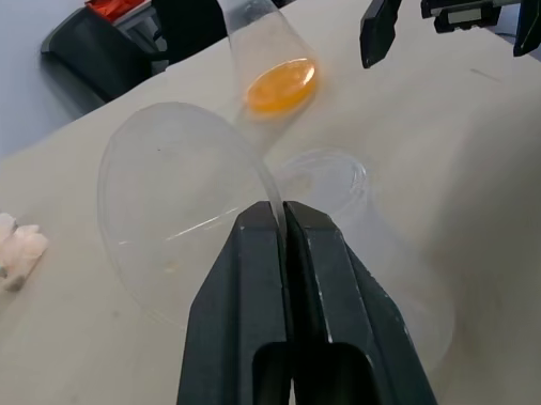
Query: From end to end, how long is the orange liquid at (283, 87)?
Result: 9 centimetres
